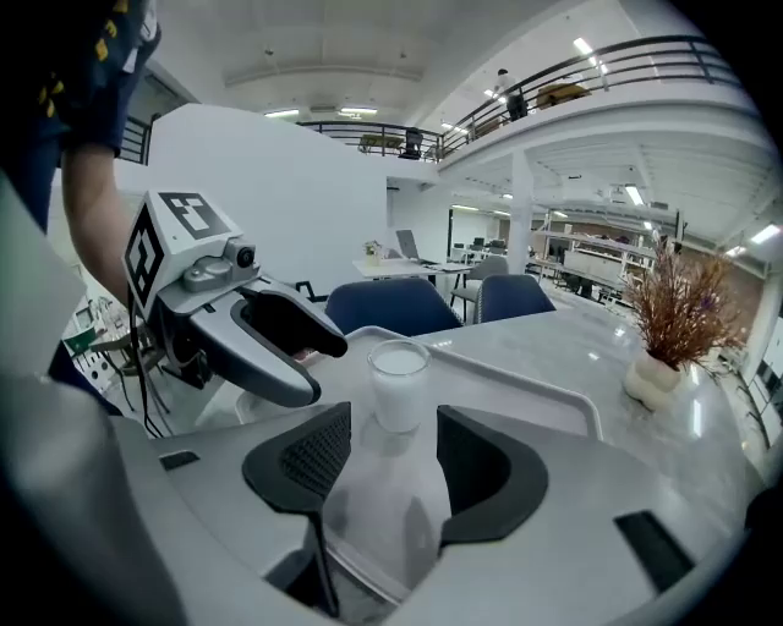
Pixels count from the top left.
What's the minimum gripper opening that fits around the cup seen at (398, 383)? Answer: approx. 0.049 m
